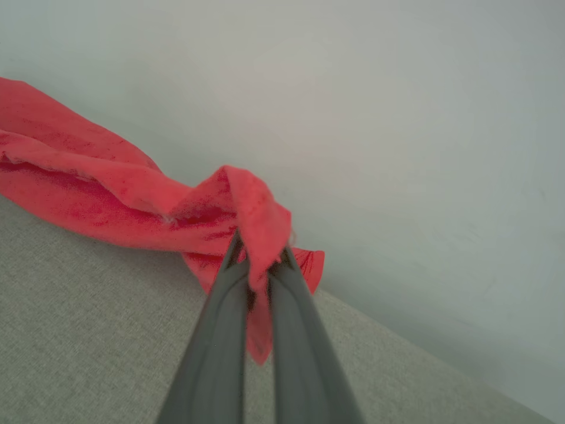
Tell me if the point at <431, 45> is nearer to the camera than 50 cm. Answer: Yes
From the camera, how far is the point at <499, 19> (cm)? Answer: Approximately 20.8 cm
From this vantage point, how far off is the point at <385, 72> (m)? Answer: Approximately 0.256 m
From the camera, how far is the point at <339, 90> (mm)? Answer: Approximately 280 mm
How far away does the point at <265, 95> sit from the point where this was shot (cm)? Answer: Approximately 31.1 cm
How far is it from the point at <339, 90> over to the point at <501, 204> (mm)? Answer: Approximately 188 mm
